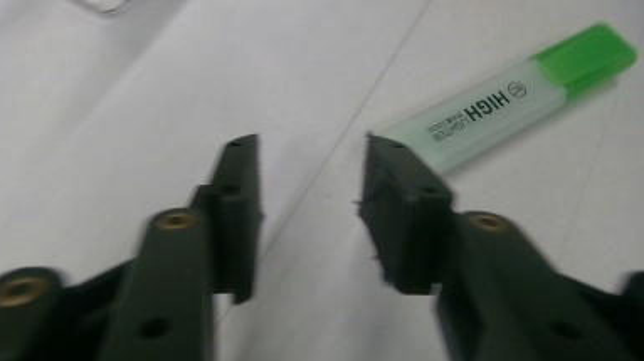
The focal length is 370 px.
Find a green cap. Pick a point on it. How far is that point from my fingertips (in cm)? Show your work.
Where the fingertips would meet: at (303, 185), depth: about 10.8 cm
Green cap: at (592, 54), depth: about 14.7 cm
Forward = object depth - fingertip depth = 14.7 - 10.8 = 3.9 cm
Right of the fingertips: about 11.9 cm
Down from the fingertips: about -5.5 cm
Total distance = sqrt(forward^2 + right^2 + down^2) = sqrt(3.9^2 + 11.9^2 + (-5.5)^2) = 13.7 cm
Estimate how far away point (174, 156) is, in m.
0.147
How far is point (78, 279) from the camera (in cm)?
13.1
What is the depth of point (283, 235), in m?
0.137
